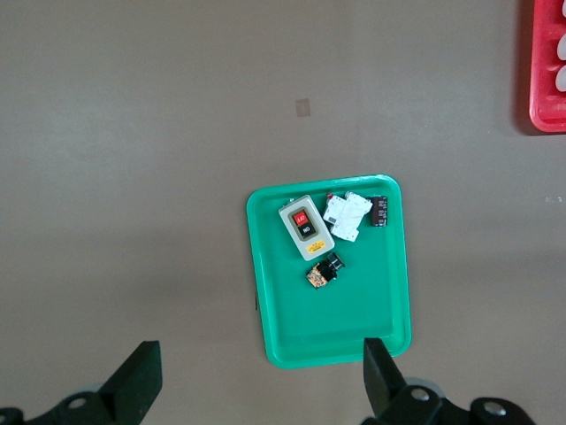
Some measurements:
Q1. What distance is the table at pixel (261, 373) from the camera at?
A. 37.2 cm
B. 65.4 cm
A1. B

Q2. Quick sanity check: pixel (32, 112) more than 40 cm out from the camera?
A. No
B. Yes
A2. B

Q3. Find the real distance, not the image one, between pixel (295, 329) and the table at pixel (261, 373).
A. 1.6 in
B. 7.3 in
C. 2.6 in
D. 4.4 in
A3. D

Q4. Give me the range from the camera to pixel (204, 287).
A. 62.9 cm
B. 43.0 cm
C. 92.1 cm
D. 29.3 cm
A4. A

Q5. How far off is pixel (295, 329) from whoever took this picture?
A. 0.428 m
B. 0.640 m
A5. B

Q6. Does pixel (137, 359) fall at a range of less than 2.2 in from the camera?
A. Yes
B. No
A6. B

